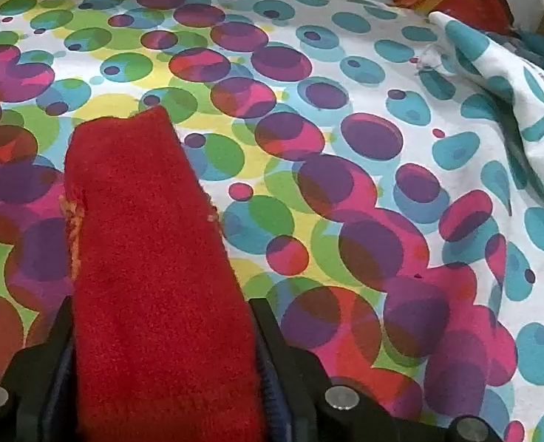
If I'm looking through this camera, how far away is the point at (456, 75)? Tell me briefly.

23.3 cm, roughly.

If I'm looking through this camera, how far away is the point at (212, 440)? Tell me briefly.

7.6 cm, roughly.

If I'm looking through this camera, how far away is the point at (235, 254)? Tell me briefly.

14.5 cm, roughly.

If I'm looking through this camera, how far away is the point at (276, 293)? Tell me briefly.

14.0 cm, roughly.

If I'm looking through this camera, how far away is the point at (347, 139)? Tell me briefly.

18.7 cm, roughly.

If I'm looking through this camera, how far away is the point at (156, 196)? Tell me briefly.

9.3 cm, roughly.

I'd like the distance from the camera to the point at (164, 304). Tell me briefly.

That's 8.4 cm.

